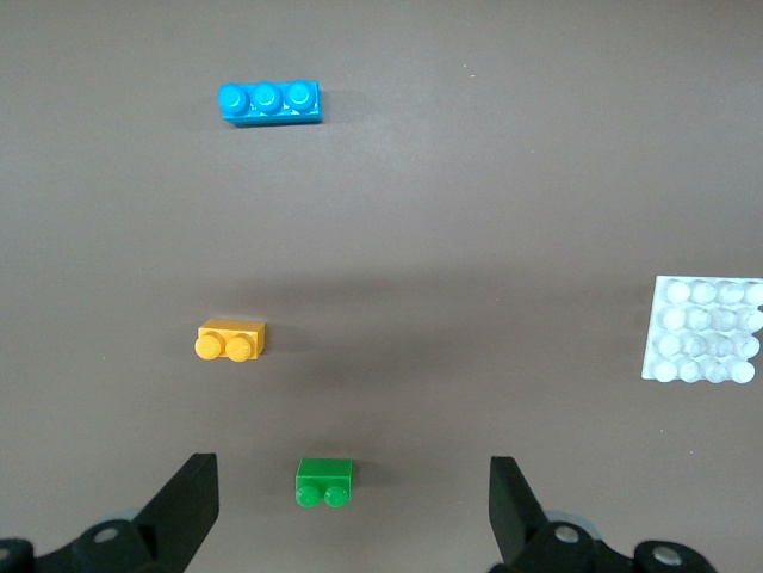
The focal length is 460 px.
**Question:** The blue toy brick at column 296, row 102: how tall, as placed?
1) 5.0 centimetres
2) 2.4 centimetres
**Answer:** 1) 5.0 centimetres

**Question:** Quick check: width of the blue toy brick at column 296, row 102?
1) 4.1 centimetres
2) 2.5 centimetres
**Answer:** 1) 4.1 centimetres

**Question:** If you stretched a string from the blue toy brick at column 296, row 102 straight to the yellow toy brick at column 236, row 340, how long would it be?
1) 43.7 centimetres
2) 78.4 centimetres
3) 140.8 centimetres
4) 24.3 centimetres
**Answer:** 4) 24.3 centimetres

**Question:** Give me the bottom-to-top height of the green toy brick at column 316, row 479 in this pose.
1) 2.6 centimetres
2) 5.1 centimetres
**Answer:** 2) 5.1 centimetres

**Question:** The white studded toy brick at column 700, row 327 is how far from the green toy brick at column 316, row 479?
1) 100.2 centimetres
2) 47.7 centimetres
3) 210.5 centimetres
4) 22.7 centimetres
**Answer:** 2) 47.7 centimetres

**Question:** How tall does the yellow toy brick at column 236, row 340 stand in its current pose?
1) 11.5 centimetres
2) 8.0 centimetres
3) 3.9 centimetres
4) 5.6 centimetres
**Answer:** 4) 5.6 centimetres

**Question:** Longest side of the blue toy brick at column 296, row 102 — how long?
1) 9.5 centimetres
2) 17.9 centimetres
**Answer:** 1) 9.5 centimetres

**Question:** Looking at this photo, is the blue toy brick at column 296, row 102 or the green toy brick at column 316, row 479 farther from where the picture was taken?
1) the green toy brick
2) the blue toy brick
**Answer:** 1) the green toy brick

